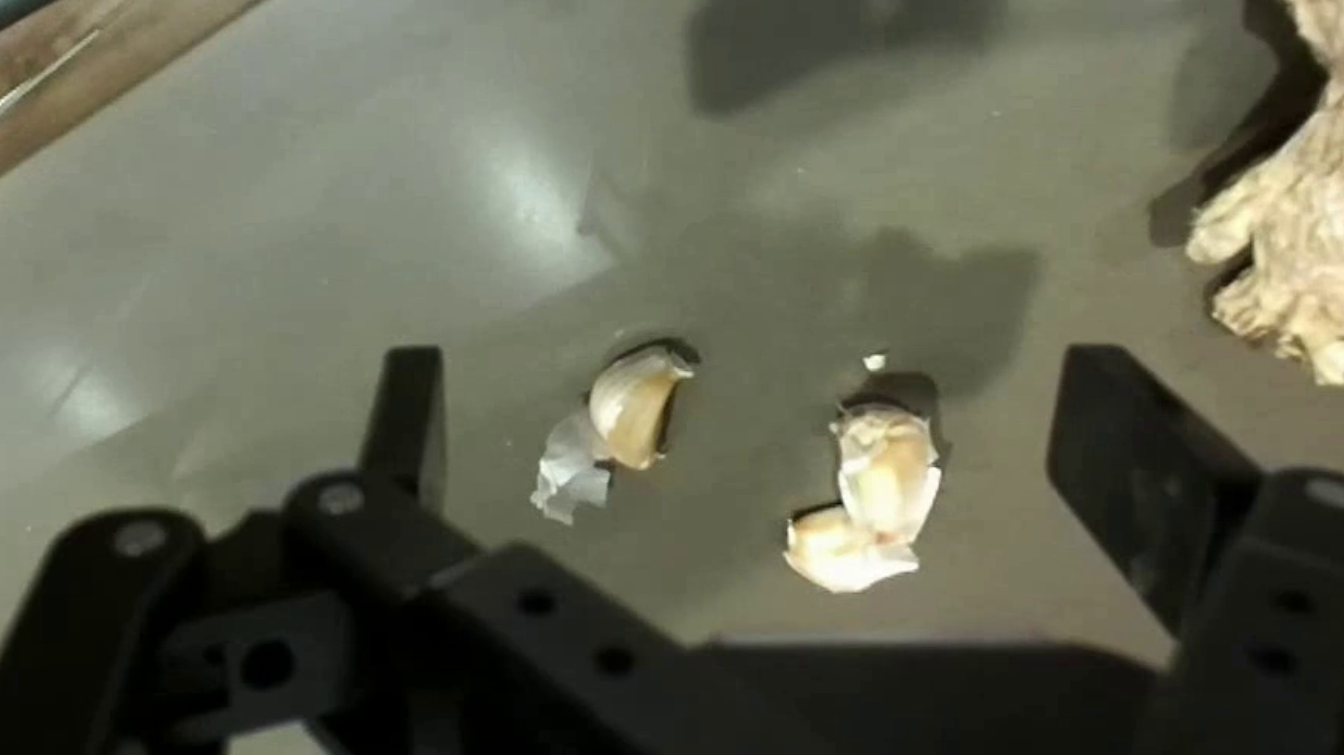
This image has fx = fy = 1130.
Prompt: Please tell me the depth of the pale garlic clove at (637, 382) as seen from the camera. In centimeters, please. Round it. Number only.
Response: 26

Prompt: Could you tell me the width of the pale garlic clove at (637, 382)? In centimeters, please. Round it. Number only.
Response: 2

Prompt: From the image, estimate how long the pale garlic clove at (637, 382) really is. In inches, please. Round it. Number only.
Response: 1

